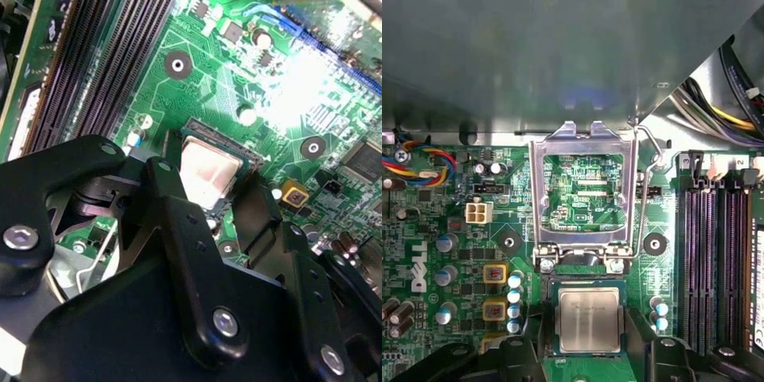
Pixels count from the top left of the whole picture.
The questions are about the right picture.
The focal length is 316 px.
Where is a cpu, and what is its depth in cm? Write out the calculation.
Position in the image: (589, 317)
Opposite edges: (588, 288), (589, 352)
Size in pixels = √((589 - 588)² + (352 - 288)²) = 64 px
Physical size ≈ 3.2 cm
Distance from the camera = focal length · physical size / size in pixels = 316 · 3.2 / 64 = 15.8 cm
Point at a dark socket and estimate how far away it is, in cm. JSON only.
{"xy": [548, 313], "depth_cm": 15.5}
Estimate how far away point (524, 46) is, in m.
0.072
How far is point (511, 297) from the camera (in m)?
0.153
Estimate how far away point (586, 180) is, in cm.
16.3
